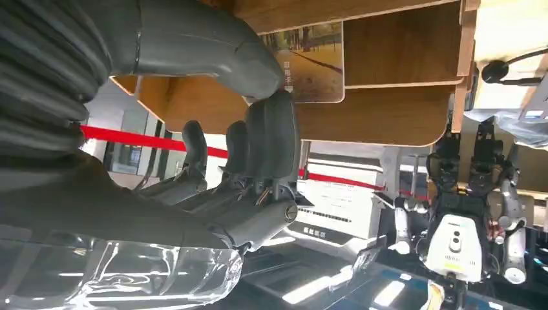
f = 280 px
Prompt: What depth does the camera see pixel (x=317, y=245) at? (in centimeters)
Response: ~730 centimeters

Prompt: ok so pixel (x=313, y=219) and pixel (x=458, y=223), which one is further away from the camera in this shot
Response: pixel (x=313, y=219)

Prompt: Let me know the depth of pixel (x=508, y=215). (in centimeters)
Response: ~161 centimeters

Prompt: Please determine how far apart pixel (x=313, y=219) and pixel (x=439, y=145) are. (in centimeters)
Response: ~603 centimeters

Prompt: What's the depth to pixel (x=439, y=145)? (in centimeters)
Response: ~184 centimeters

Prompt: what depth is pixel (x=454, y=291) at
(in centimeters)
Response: ~171 centimeters

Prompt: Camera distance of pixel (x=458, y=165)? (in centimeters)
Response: ~175 centimeters

